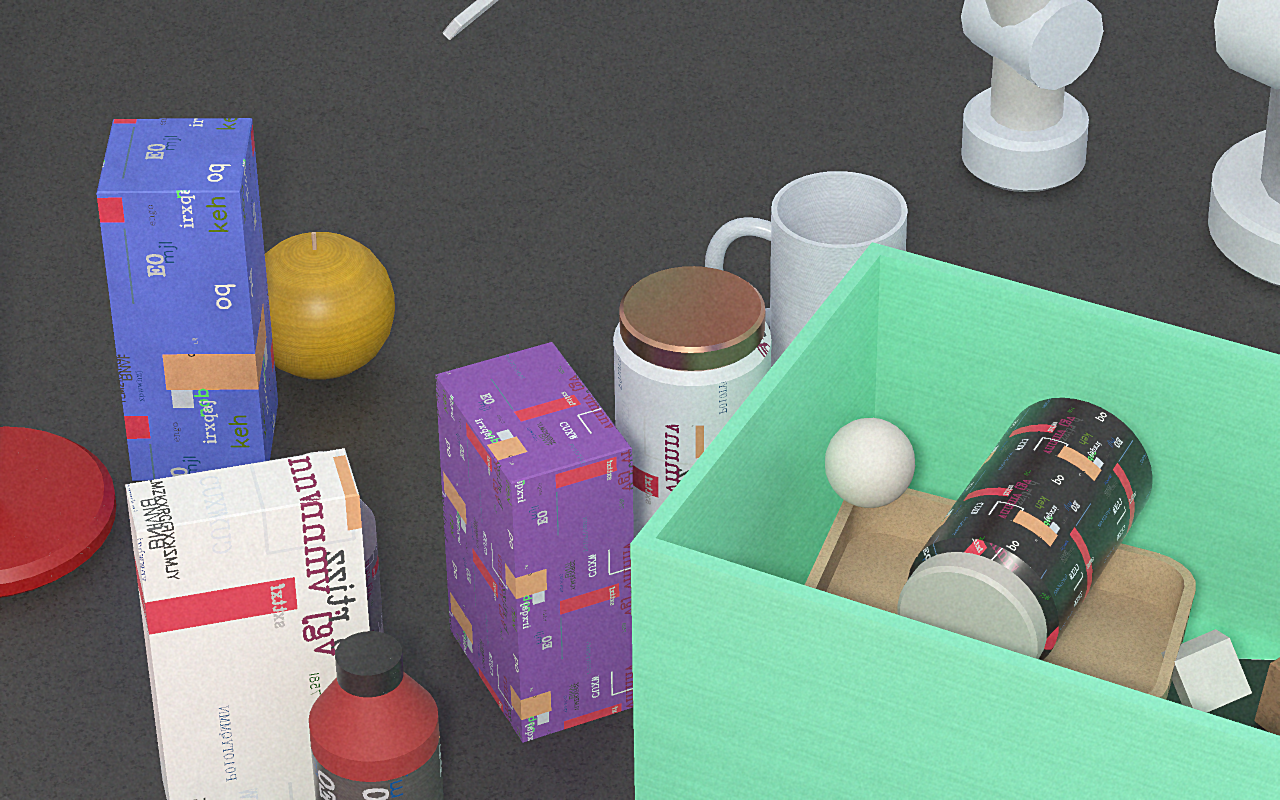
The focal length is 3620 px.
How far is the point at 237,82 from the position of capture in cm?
222.7

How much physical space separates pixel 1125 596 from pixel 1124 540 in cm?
8.3

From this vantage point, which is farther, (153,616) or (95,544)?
(95,544)

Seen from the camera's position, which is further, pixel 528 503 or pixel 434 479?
pixel 434 479

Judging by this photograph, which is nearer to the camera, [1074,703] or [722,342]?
[1074,703]

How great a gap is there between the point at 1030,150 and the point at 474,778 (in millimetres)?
580

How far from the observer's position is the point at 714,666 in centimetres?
162.1

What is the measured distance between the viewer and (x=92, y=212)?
6.942ft

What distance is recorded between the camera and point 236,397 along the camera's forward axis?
1.880m

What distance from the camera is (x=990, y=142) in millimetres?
2106

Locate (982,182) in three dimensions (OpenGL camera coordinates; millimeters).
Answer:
(202, 128, -2130)

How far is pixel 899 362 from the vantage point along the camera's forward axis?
180.9 cm

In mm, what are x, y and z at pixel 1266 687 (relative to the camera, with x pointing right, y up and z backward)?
(298, -137, -1721)

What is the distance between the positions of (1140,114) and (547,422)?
635 millimetres

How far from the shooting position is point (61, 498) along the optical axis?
1875 mm

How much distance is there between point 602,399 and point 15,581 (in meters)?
0.338

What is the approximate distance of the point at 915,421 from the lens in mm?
1826
